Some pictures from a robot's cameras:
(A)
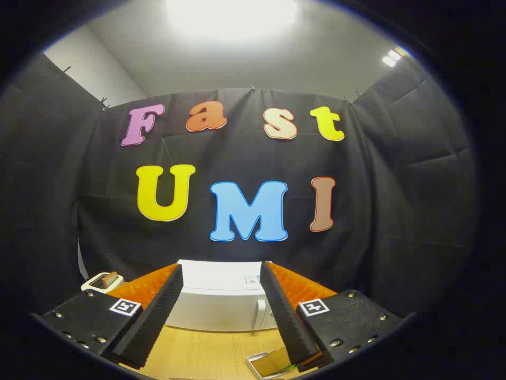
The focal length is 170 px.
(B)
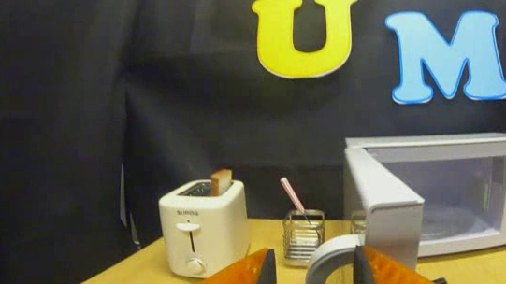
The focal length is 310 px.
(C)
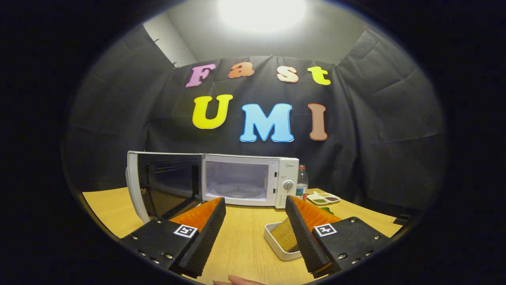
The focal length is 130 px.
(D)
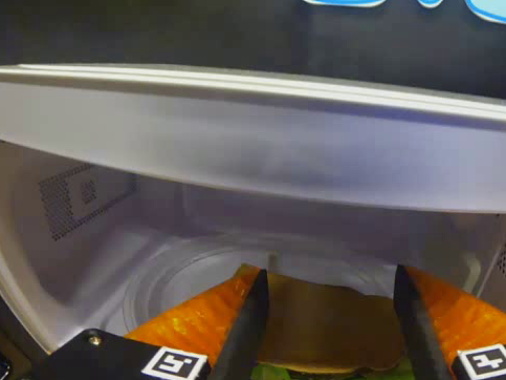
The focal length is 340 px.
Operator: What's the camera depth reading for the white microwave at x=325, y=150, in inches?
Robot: approx. 3.1 inches
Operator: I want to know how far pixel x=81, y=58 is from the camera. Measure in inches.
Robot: approx. 17.9 inches
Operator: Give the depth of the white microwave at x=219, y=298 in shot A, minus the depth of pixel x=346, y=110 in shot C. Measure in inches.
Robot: -15.0 inches
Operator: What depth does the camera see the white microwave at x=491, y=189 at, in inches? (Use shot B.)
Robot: approx. 18.5 inches
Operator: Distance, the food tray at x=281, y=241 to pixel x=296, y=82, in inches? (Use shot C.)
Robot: approx. 43.7 inches
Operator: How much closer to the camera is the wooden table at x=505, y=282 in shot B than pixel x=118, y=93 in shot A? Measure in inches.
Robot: 36.6 inches
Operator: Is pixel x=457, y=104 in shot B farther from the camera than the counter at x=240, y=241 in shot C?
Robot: yes
